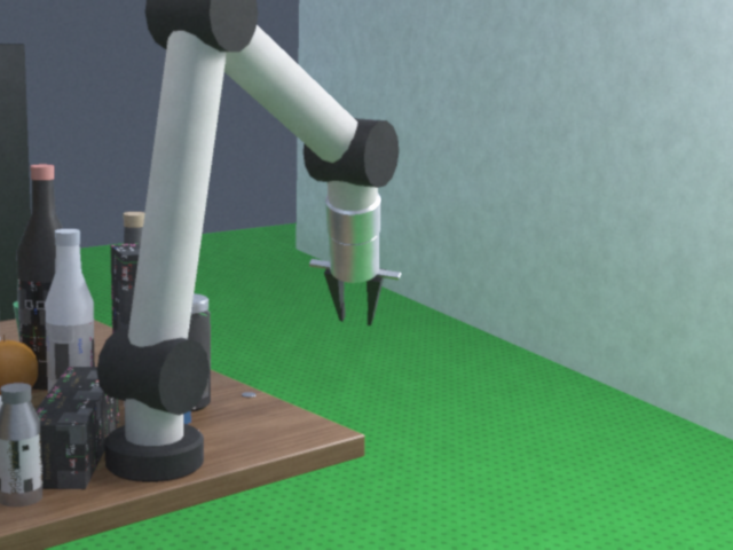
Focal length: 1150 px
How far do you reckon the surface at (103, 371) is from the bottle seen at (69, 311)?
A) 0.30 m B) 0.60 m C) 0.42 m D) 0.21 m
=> D
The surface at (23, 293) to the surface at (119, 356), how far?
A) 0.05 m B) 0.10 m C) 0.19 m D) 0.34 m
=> D
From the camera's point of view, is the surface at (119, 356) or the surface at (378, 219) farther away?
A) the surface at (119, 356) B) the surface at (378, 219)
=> B
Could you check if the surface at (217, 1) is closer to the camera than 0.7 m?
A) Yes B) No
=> B
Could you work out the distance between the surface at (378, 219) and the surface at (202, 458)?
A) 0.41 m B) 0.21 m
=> A
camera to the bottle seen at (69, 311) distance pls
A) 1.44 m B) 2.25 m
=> A
